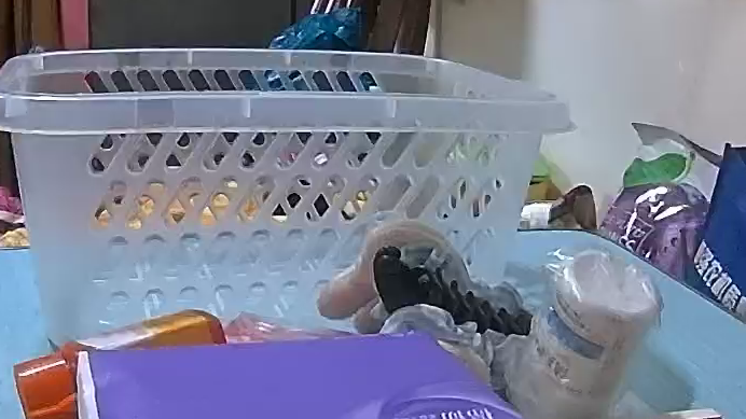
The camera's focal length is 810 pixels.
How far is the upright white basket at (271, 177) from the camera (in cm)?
39.5
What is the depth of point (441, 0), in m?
1.74
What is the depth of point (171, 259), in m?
0.37
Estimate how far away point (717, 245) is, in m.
0.84
